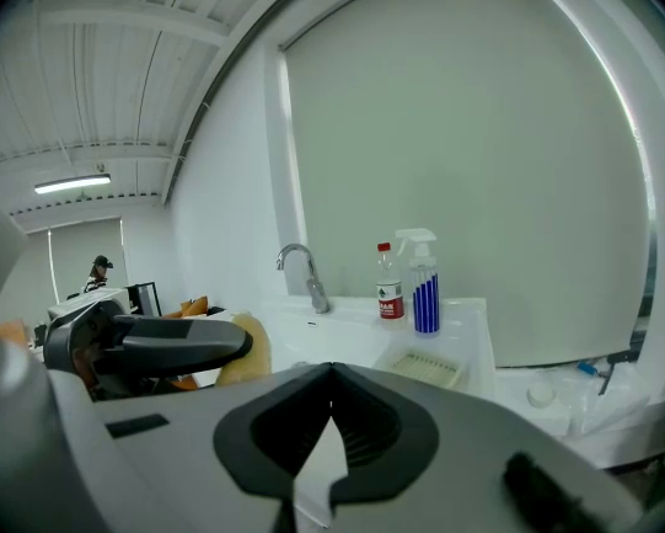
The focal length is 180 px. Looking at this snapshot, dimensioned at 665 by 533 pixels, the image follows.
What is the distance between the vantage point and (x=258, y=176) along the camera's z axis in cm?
91.9

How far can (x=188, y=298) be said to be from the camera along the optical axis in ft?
8.62

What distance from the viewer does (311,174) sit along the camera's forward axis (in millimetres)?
916

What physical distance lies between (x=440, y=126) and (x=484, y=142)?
16.8 cm

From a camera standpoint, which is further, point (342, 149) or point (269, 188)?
point (269, 188)

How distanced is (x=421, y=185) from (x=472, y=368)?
613mm

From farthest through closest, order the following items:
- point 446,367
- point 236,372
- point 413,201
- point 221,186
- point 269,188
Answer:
point 221,186
point 269,188
point 413,201
point 446,367
point 236,372

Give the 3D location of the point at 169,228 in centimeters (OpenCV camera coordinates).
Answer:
(-342.7, -82.6, 311.7)

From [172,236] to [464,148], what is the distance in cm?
449.4

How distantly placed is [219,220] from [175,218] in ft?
7.91

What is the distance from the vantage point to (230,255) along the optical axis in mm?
1253

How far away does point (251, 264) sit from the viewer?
1.07m

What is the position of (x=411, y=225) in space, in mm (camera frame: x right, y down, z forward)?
(299, -155, 669)

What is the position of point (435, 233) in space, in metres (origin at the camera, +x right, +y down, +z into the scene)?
(0.375, -0.122, 0.621)

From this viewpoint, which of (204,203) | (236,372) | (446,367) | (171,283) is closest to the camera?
(236,372)

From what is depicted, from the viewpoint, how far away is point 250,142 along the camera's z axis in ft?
3.10

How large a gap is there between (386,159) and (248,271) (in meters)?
0.97

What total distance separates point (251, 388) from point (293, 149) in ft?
3.82

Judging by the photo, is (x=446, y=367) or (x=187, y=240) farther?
(x=187, y=240)

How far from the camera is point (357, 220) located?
2.625 feet

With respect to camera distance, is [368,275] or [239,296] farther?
[239,296]

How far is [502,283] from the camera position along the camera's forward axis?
0.51 meters

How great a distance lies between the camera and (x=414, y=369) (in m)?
0.28
